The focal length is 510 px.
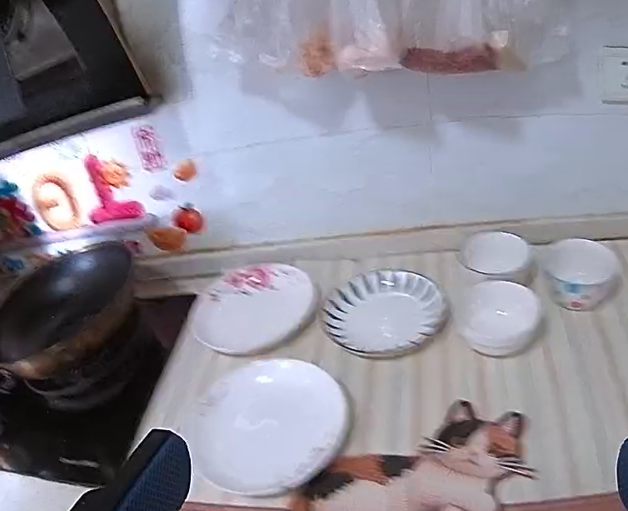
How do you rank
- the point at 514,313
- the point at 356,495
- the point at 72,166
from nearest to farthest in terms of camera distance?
the point at 356,495 → the point at 514,313 → the point at 72,166

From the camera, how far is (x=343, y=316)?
76.7 cm

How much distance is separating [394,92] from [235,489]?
0.570 m

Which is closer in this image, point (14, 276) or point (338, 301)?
point (338, 301)

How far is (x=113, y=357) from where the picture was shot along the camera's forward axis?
714mm

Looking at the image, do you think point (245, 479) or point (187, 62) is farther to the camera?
point (187, 62)

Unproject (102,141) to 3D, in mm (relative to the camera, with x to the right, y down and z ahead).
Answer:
(-372, -197, 825)

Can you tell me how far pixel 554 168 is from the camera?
0.734 metres

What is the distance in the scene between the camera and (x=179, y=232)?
0.918 metres

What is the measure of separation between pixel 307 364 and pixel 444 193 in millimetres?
350

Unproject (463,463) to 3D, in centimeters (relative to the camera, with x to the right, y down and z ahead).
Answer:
(16.0, 22.9, 51.5)

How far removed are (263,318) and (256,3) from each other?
465 mm

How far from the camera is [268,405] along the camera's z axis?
2.143 feet

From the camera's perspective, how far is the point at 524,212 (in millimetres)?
791

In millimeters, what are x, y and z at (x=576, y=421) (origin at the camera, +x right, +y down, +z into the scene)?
(301, 193, 517)

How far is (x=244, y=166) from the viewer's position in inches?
32.34

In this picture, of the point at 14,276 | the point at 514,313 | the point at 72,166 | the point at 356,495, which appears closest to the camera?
the point at 356,495

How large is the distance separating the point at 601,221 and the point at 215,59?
2.210 feet

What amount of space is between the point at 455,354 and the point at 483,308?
0.080 meters

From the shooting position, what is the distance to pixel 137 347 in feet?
2.572

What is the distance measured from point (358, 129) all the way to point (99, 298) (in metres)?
0.493

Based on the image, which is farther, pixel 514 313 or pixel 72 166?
pixel 72 166

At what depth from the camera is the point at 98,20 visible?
0.578m
